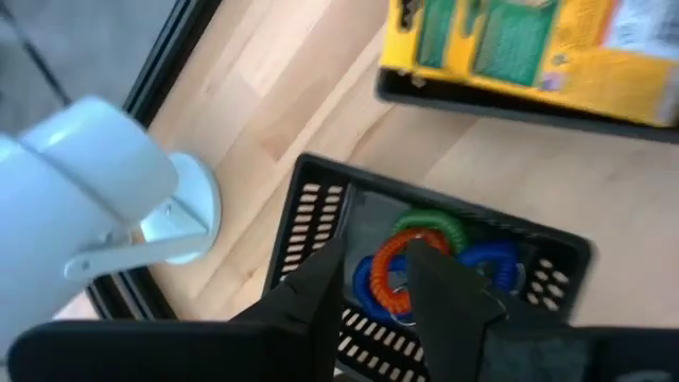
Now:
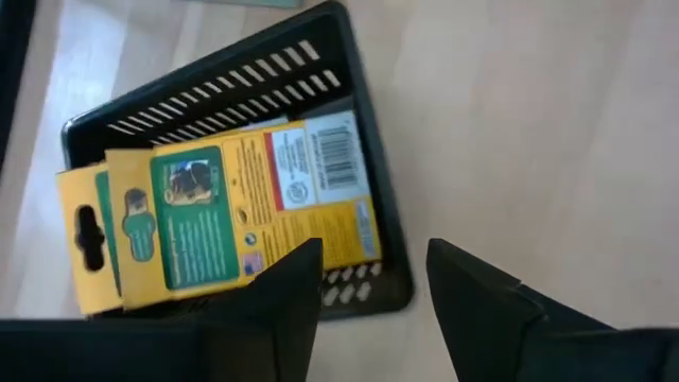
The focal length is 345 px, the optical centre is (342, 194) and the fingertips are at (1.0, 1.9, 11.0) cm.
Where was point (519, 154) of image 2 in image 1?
out of view
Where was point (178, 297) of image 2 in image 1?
[469, 83]
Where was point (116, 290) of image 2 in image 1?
[415, 55]
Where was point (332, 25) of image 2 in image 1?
out of view
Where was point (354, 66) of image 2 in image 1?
out of view
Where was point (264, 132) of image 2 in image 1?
out of view
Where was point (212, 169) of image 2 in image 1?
out of view
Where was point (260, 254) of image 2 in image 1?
[561, 76]
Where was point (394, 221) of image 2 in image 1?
out of view
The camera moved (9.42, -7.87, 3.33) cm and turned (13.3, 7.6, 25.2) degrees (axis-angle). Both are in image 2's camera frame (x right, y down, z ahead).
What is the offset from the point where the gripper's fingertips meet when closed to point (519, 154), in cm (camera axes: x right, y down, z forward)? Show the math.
Match in image 1: out of view, so can't triangulate
Depth by eye ~ 15.1 cm
Right of the camera = (x - centre x) * depth / focal length = (519 - 342) * 15.1 / 345 = 7.7 cm
Down from the camera = (y - centre y) * depth / focal length = (154 - 194) * 15.1 / 345 = -1.8 cm
Offset = (right, down, depth) - fingertips = (7.7, -1.8, 15.1) - (1.0, 1.9, 11.0) = (6.7, -3.7, 4.1) cm
Between the fingers? no
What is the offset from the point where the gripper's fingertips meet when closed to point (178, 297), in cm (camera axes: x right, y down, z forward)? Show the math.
Match in image 1: (469, 83)
Lens distortion: small
With the camera's turn undone = (469, 83) rotated by (-13.3, -7.6, -25.2) degrees = (378, 137)
Shift in x = 378 - 178 = 200 px
Pixels from centre = 378 - 342 = 36 px
Depth = (focal length * move right - pixels from centre * move ahead) / shift = (345 * 9.42 - 36 * 3.33) / 200 = (3249.9 - 119.88) / 200 = 3130.02 / 200 = 15.7 cm
Right of the camera = (x - centre x) * depth / focal length = (178 - 342) * 15.7 / 345 = -7.5 cm
Down from the camera = (y - centre y) * depth / focal length = (297 - 194) * 15.7 / 345 = 4.7 cm
Offset = (right, down, depth) - fingertips = (-7.5, 4.7, 15.7) - (1.0, 1.9, 11.0) = (-8.5, 2.8, 4.7) cm
Between the fingers? no
